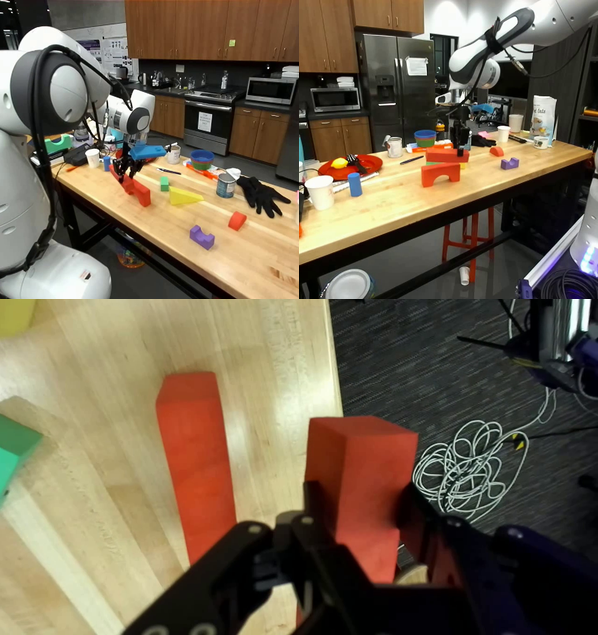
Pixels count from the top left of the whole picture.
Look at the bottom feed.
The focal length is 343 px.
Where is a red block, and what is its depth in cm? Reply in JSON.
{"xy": [369, 485], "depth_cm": 14.9}
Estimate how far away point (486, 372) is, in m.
1.488
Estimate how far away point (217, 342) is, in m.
0.249
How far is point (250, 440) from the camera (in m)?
0.289
